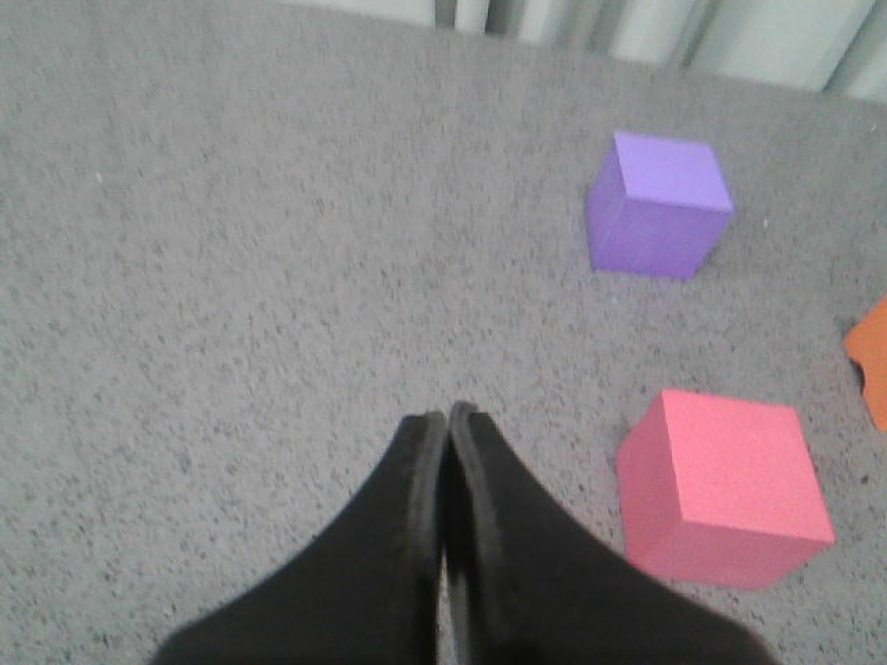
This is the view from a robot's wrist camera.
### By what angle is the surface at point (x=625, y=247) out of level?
around 89 degrees

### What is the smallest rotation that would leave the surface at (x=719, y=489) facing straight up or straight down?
around 1 degree

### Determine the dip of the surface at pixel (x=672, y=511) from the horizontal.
around 88 degrees

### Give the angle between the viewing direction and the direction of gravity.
around 39 degrees

